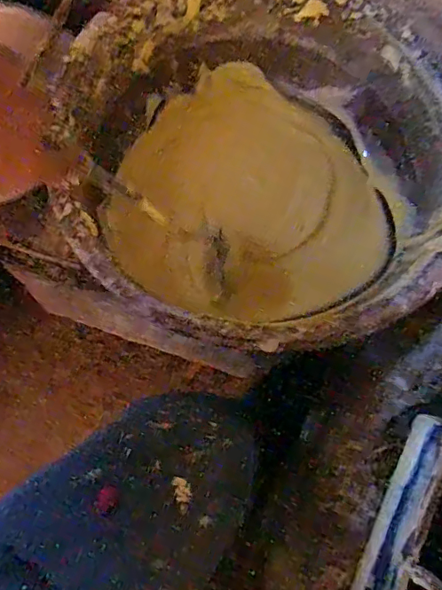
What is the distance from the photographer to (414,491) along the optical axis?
0.347 metres

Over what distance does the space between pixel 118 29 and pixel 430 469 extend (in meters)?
0.497

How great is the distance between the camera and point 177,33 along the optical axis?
1.962 feet

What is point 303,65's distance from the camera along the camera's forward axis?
2.086ft

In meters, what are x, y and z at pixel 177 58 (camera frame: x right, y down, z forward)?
(-0.053, -0.282, 0.616)

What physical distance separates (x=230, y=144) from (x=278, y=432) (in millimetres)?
376

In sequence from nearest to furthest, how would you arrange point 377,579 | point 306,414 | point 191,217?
point 377,579
point 306,414
point 191,217

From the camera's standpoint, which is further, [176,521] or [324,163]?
[324,163]

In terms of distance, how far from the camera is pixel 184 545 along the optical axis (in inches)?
18.43

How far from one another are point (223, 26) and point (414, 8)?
209 millimetres

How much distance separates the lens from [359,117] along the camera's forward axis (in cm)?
63.9

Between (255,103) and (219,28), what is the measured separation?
0.321ft

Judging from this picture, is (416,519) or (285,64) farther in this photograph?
(285,64)

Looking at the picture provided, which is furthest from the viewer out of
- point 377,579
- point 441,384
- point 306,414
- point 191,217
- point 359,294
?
point 191,217

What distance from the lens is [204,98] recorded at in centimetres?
65.6

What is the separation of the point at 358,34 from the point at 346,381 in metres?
0.397

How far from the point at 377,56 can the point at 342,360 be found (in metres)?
0.357

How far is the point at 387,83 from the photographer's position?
0.614m

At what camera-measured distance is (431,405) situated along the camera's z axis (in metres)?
0.455

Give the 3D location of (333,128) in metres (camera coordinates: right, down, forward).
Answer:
(0.139, -0.208, 0.658)

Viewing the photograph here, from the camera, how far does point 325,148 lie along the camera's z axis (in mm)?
664

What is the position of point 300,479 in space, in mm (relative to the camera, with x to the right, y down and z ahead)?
(75, 176, 486)

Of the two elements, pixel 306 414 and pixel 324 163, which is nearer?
pixel 306 414
